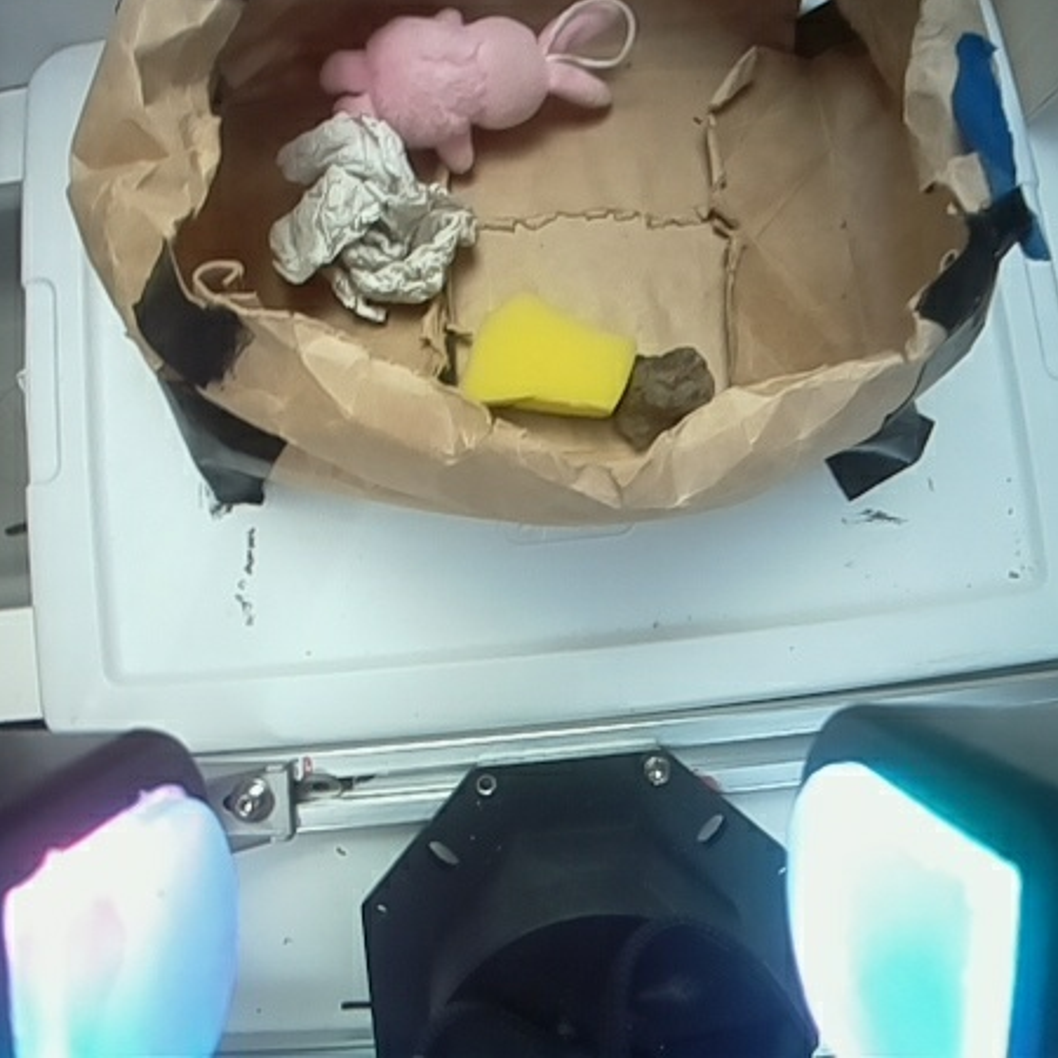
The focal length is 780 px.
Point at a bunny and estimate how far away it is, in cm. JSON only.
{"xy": [440, 76], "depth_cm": 26.9}
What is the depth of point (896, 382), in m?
0.177
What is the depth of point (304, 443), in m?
0.192
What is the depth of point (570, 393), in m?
0.269
